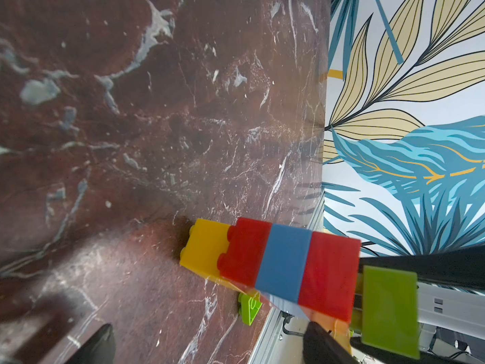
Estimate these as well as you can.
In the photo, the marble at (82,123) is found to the left of the gripper.
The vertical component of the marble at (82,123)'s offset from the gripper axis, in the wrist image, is 0.07 meters up.
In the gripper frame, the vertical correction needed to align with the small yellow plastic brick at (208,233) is 0.01 meters up.
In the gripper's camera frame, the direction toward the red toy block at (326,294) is up.
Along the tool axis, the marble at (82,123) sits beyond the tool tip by 0.04 meters.
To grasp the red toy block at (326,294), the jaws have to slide right.
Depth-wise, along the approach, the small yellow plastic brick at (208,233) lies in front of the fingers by 0.05 meters.
